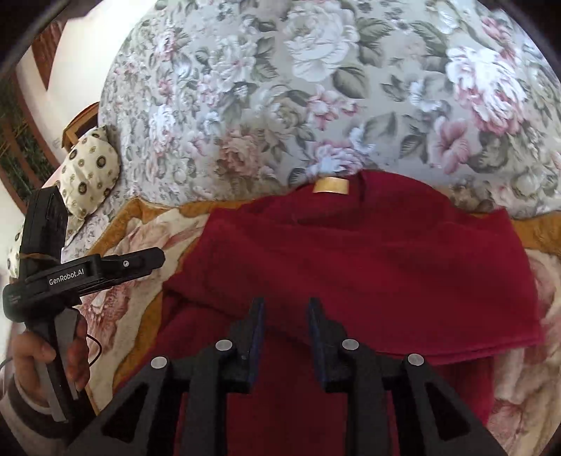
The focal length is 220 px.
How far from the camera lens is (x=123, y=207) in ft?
1.722

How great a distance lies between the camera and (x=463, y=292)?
0.130 meters

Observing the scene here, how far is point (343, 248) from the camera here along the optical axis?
0.676ft

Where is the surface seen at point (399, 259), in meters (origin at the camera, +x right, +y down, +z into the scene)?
(0.111, 0.010, 0.183)

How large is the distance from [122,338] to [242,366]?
0.304m

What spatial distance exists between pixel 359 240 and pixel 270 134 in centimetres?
19.5

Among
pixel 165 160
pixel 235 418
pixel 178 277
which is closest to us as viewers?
pixel 235 418

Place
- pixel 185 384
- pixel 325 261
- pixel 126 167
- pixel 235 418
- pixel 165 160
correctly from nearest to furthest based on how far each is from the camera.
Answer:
pixel 185 384, pixel 235 418, pixel 325 261, pixel 165 160, pixel 126 167

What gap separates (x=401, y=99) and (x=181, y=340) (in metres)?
0.357

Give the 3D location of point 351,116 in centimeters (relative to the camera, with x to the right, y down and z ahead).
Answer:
(8.4, -16.0, 21.7)

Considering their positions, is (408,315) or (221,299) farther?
(221,299)

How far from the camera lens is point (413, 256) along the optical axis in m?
0.180

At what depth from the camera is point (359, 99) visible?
0.201 m

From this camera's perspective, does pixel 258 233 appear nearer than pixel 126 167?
Yes

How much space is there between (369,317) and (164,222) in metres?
0.433

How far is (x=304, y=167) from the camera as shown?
285mm

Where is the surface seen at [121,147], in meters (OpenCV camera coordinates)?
(-0.505, -0.321, 0.487)

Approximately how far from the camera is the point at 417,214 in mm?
204

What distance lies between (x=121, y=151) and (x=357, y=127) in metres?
0.677

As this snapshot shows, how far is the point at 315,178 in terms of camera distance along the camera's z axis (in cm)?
28.8

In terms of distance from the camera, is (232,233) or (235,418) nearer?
(235,418)

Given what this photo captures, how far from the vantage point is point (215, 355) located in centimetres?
7.1

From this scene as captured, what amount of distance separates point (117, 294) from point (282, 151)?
0.386 meters
